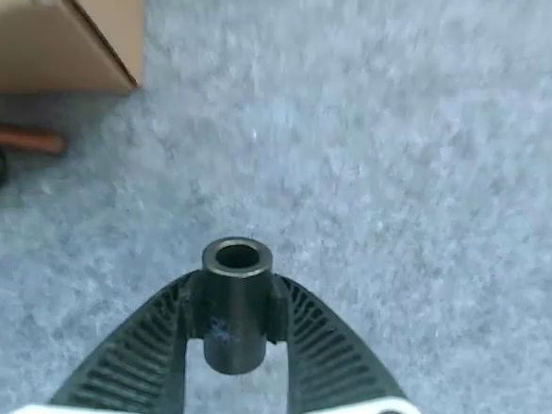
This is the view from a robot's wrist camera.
From the camera's viewpoint, is the black cylindrical sleeve at pixel (235, 310) closer in than pixel (462, 283)? Return a boolean.
True

If I'm looking through this camera, how far away is pixel (98, 100)?
7.3 inches

Which one is deeper in the image, pixel (399, 207) or pixel (106, 405)?
Pixel (399, 207)

depth from camera for pixel (143, 230)
6.9 inches

